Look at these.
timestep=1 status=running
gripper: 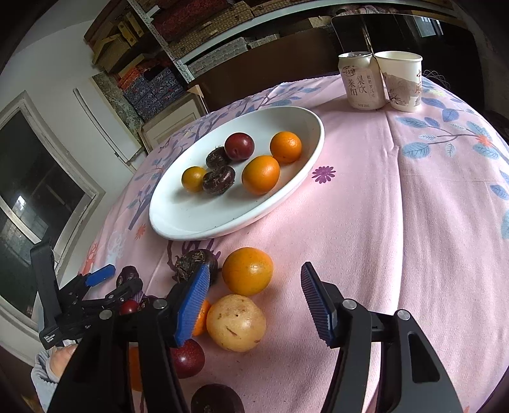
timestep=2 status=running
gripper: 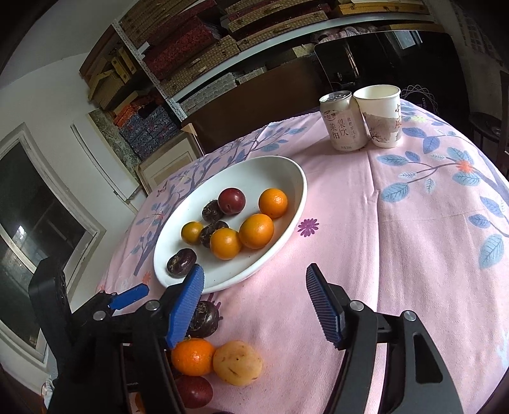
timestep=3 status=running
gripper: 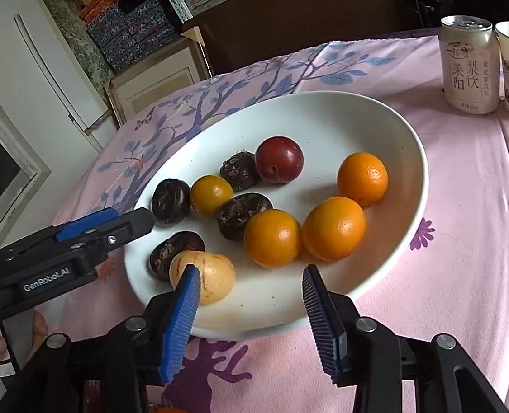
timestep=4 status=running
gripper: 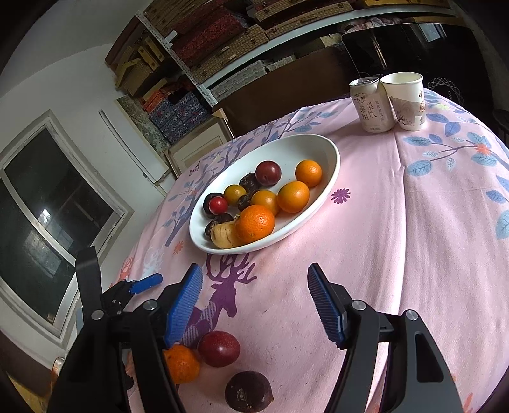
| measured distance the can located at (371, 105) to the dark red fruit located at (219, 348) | 36.6 centimetres |
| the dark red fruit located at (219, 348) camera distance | 14.0 centimetres |
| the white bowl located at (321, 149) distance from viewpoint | 27.7 centimetres |
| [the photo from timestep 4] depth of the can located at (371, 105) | 22.9 centimetres |
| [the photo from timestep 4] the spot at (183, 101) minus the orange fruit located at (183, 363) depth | 108.8 centimetres |
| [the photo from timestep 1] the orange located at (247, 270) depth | 13.0 centimetres |
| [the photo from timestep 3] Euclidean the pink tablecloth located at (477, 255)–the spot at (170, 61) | 127.3 centimetres |
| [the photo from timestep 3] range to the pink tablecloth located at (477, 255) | 13.0 centimetres |
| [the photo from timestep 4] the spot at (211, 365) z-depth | 13.7 centimetres |
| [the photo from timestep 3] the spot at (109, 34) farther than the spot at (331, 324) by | 108.1 centimetres |
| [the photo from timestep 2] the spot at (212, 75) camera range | 91.0 centimetres |
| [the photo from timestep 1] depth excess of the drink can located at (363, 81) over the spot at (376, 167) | 3.0 centimetres |
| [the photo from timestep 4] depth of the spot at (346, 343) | 6.1 centimetres |
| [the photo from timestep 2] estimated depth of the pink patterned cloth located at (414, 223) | 14.5 centimetres |
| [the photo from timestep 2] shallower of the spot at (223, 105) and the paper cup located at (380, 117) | the paper cup located at (380, 117) |
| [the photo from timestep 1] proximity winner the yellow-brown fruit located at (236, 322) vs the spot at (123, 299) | the yellow-brown fruit located at (236, 322) |
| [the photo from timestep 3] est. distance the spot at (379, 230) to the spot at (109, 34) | 162.5 centimetres |
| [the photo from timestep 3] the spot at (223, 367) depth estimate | 15.7 centimetres |
